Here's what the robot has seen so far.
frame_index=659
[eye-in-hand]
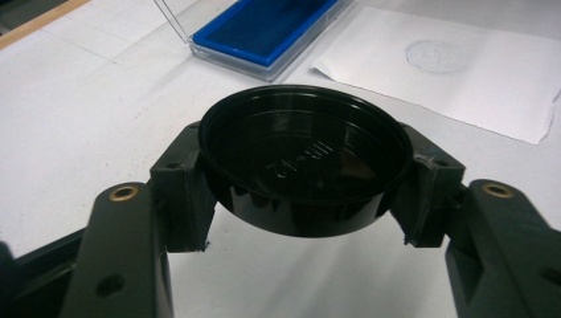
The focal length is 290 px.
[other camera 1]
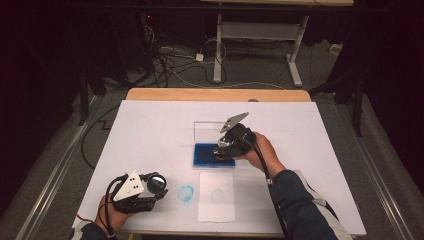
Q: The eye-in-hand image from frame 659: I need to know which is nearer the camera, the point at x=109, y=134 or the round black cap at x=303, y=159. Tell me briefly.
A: Should be the round black cap at x=303, y=159.
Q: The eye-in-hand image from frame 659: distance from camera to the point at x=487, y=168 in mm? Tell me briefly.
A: Maybe 152 mm.
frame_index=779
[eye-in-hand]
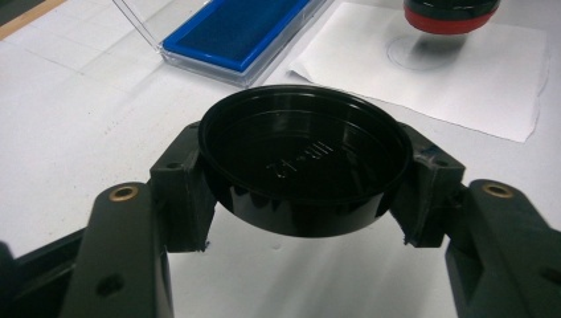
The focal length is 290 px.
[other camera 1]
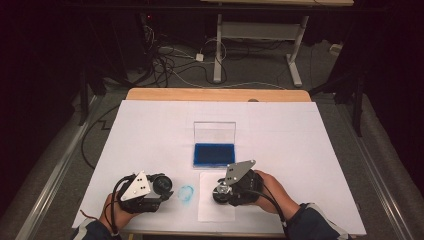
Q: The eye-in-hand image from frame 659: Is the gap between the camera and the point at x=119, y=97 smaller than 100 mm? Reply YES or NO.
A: NO
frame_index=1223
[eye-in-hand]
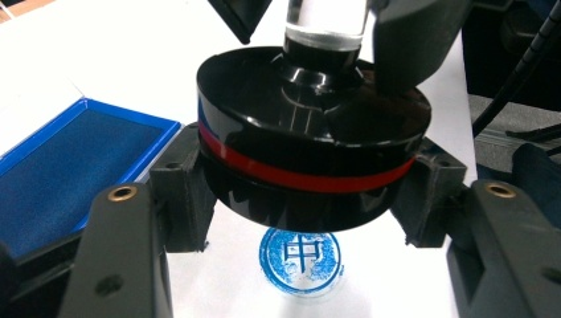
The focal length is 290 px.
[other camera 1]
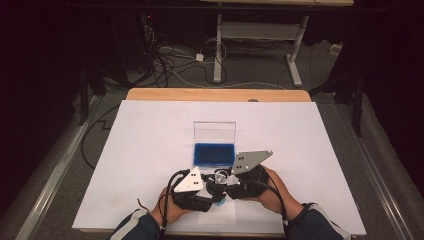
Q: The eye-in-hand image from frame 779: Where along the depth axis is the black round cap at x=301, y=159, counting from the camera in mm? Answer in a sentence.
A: The depth is 100 mm.
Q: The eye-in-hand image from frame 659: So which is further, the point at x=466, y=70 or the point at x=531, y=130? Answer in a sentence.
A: The point at x=466, y=70 is deeper.
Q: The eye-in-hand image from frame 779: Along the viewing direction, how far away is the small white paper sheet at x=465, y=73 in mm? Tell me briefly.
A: Depth: 183 mm.
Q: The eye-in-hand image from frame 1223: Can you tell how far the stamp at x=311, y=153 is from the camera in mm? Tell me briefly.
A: Approximately 46 mm.
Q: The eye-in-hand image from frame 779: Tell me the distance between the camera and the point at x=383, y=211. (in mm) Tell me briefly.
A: 76 mm from the camera.
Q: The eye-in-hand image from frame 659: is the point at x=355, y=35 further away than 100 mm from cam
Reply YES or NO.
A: YES
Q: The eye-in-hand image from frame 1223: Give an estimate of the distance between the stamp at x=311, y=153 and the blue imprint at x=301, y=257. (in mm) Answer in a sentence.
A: I get 114 mm.
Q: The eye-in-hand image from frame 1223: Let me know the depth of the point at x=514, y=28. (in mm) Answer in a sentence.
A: The point at x=514, y=28 sits about 278 mm away.
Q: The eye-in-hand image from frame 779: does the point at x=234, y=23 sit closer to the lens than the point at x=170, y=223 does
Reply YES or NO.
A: NO
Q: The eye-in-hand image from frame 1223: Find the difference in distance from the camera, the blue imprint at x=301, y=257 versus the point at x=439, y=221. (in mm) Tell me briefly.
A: Around 82 mm, I think.
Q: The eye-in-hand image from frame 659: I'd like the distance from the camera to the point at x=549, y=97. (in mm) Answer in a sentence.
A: It's about 174 mm away.
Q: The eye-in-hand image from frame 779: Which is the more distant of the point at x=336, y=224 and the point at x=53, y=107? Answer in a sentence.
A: I think the point at x=53, y=107.
